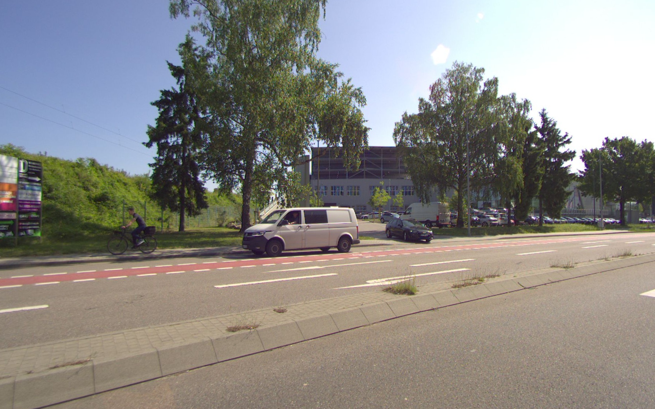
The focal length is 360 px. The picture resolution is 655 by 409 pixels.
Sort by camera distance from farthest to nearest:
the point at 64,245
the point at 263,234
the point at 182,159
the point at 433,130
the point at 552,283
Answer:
the point at 433,130 → the point at 182,159 → the point at 64,245 → the point at 263,234 → the point at 552,283

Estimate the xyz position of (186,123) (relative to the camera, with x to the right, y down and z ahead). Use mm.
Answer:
(-9815, -5429, 25034)

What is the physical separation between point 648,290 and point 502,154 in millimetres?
28944

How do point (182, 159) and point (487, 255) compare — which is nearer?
point (487, 255)

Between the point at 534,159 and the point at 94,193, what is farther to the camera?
the point at 534,159

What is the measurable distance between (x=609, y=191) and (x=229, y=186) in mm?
63116

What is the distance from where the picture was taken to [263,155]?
24.9 meters

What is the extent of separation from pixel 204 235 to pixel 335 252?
9.88 m

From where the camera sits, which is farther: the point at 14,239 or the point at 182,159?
the point at 182,159

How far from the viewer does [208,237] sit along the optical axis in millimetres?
19799

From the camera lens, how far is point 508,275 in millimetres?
7189

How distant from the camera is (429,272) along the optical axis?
8.70m

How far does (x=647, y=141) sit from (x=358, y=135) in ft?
193

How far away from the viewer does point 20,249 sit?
1420 cm

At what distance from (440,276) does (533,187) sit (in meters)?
34.4

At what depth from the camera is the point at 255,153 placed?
23080 millimetres

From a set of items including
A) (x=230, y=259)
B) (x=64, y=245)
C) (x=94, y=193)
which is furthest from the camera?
(x=94, y=193)

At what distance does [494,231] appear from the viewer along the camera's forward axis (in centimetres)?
3127

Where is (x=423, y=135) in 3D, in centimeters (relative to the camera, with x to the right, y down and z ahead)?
(1006, -696, 3798)

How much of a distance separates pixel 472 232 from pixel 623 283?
23038mm

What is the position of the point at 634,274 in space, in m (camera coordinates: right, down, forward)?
(7.19, 1.57, 8.52)

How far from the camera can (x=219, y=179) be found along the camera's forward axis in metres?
26.0

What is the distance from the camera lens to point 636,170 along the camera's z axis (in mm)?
53834
